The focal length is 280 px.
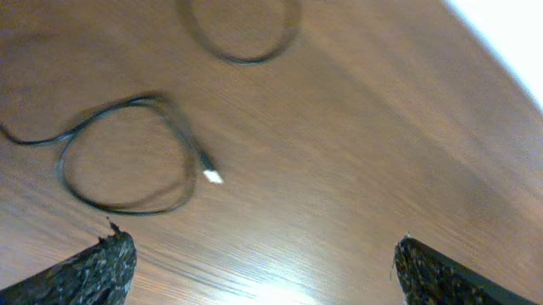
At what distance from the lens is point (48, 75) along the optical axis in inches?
8.26

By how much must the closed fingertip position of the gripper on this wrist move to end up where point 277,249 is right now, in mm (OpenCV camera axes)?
(6, 70, 201)

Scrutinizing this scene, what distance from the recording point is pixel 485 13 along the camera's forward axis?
0.324m

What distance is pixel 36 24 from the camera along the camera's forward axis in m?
0.203

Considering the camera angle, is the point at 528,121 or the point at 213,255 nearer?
the point at 213,255

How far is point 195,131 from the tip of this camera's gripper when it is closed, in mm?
179

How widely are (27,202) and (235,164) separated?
0.169m

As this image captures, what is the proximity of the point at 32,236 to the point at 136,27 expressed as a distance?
0.622 feet

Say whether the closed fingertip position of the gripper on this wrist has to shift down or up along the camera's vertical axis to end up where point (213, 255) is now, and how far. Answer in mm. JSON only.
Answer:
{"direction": "down", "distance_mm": 69}

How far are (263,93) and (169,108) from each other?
0.289 feet

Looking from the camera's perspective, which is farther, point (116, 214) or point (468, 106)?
point (468, 106)

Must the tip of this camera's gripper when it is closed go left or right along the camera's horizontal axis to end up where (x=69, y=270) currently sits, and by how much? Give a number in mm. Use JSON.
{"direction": "left", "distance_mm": 48}

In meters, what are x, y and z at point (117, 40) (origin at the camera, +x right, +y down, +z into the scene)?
(-0.125, -0.092, 0.222)

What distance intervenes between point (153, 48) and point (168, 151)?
8.8 cm

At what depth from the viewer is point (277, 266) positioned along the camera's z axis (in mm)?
299

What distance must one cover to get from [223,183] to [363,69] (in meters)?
0.195

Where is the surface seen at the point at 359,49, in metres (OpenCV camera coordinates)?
(0.094, -0.112, 0.297)

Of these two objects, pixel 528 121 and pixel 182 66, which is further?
pixel 528 121

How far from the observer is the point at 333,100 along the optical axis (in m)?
0.295

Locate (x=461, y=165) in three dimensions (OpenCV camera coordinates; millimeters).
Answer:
(261, 18, 375)

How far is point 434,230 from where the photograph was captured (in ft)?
1.227

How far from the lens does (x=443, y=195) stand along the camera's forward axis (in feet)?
1.216

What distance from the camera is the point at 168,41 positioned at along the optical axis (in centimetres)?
23.4

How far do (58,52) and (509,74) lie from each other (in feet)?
1.738

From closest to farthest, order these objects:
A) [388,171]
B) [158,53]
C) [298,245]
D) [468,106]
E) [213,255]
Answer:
[158,53] → [213,255] → [298,245] → [388,171] → [468,106]

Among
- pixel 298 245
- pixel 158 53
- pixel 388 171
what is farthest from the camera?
pixel 388 171

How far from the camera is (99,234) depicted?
237 millimetres
